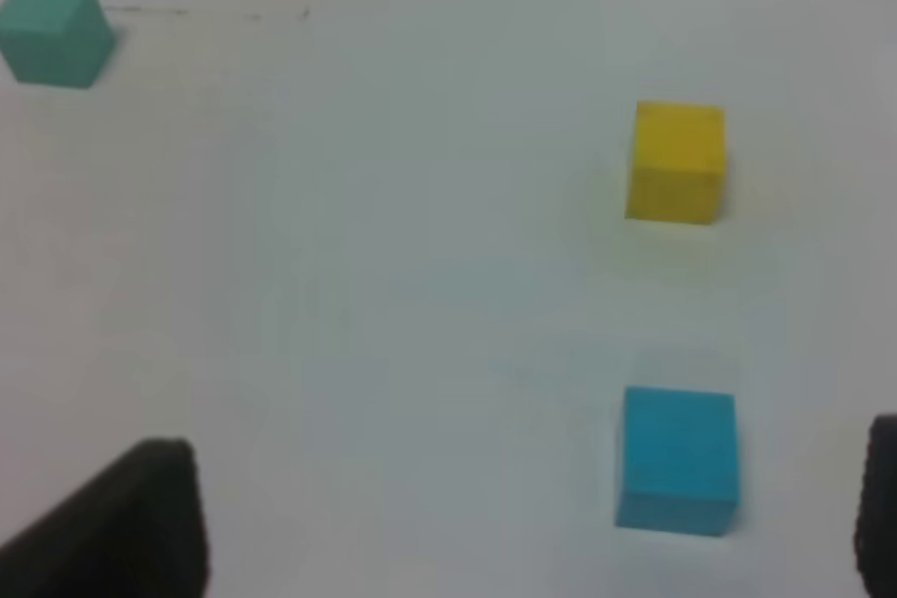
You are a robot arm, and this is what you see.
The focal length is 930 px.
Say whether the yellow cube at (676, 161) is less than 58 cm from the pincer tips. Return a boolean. true
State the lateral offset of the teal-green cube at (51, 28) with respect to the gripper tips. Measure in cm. 21.7 cm left
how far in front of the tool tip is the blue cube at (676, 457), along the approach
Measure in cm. 17.1 cm
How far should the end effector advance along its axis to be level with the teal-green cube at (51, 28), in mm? 372 mm
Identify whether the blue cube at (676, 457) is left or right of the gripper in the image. right
